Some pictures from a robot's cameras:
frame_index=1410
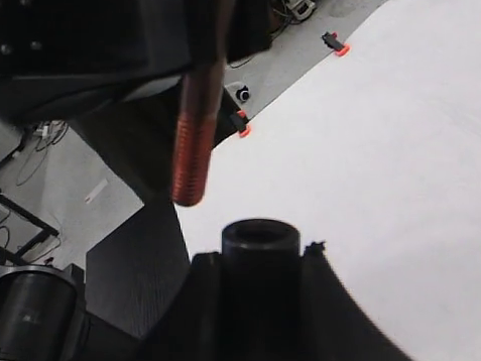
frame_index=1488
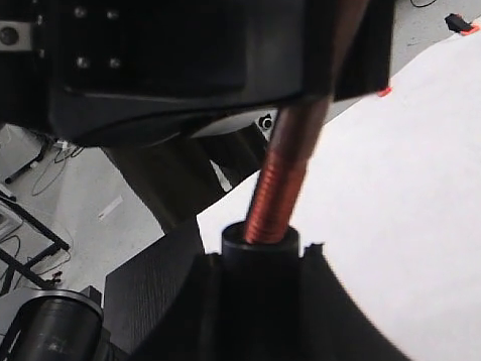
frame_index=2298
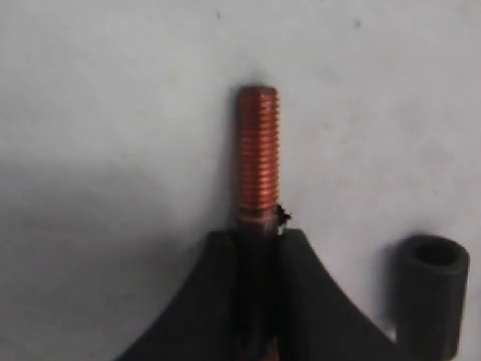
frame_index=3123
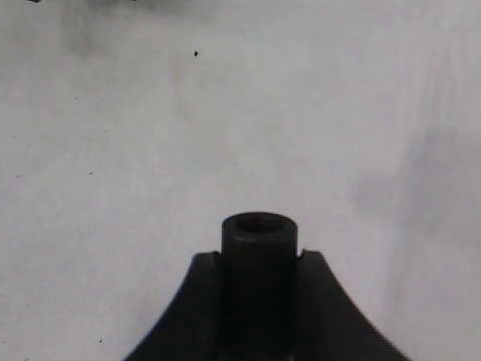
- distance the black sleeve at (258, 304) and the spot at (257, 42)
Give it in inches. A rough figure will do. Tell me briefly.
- Close to 10 inches.
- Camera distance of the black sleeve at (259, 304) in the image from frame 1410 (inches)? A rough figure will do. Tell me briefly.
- Around 4 inches.
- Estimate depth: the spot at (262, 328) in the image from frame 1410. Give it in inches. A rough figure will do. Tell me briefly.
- It's roughly 4 inches from the lens.
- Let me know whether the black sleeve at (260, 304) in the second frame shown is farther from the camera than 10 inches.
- Nope
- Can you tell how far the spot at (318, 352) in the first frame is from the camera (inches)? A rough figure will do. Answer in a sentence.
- The camera is 3 inches from the spot at (318, 352) in the first frame.
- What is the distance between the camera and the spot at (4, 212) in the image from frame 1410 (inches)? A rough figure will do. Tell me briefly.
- The depth is 130 inches.
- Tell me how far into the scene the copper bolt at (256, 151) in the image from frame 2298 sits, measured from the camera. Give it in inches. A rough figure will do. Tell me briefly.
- Somewhere near 4 inches.
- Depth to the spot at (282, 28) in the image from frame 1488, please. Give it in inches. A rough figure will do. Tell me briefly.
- 3 inches or so.
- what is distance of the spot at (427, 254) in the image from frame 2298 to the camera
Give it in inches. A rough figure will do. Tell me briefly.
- Maybe 5 inches.
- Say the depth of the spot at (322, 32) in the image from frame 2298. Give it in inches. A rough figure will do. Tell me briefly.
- Somewhere near 4 inches.
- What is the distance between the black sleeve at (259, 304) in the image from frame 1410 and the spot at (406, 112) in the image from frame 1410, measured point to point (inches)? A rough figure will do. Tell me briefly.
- 17 inches or so.
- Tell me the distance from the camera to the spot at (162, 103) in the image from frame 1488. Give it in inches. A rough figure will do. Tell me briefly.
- It's 4 inches away.
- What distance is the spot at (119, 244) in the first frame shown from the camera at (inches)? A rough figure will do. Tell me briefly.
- 27 inches, roughly.
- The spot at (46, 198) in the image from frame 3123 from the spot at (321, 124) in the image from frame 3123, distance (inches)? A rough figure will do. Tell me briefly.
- Looks like 8 inches.
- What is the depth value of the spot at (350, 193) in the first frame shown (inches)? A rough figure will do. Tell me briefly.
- It's roughly 19 inches from the lens.
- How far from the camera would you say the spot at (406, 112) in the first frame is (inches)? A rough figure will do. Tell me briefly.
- 20 inches from the camera.
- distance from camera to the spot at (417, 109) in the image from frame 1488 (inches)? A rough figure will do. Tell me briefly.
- It's about 23 inches away.
